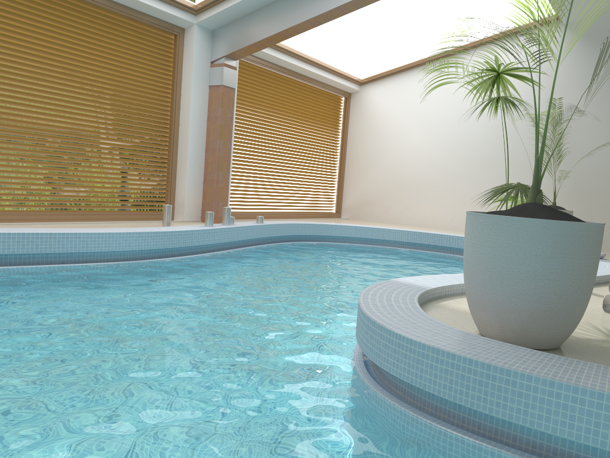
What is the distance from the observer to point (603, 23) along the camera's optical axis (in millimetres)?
9719

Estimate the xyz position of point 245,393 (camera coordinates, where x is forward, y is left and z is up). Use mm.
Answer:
(2437, 273, -757)

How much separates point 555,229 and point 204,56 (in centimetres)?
707

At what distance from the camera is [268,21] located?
7796 millimetres

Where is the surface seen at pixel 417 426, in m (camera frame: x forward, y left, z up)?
(2.23, -0.48, -0.83)

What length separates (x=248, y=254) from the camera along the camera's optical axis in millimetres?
7061

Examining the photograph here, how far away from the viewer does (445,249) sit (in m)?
9.13

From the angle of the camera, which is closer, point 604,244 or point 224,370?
point 224,370

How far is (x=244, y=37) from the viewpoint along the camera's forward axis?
8057 mm

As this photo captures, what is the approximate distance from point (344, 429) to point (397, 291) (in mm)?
1420

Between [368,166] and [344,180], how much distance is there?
0.71 metres

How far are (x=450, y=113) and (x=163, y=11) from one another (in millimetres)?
6393

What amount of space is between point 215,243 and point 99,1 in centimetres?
355

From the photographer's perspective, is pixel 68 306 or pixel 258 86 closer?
pixel 68 306

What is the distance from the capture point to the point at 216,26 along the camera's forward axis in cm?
830

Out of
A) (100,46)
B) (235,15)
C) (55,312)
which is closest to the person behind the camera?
(55,312)

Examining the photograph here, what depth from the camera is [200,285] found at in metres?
4.79

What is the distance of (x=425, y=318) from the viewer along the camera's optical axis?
2.74m

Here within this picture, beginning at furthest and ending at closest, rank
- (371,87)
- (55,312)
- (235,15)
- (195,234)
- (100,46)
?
(371,87)
(235,15)
(100,46)
(195,234)
(55,312)

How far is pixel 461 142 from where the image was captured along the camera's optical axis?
36.8 feet

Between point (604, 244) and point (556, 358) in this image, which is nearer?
point (556, 358)

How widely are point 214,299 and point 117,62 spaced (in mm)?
4874

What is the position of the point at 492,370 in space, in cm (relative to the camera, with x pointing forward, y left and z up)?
(207, -74, -56)
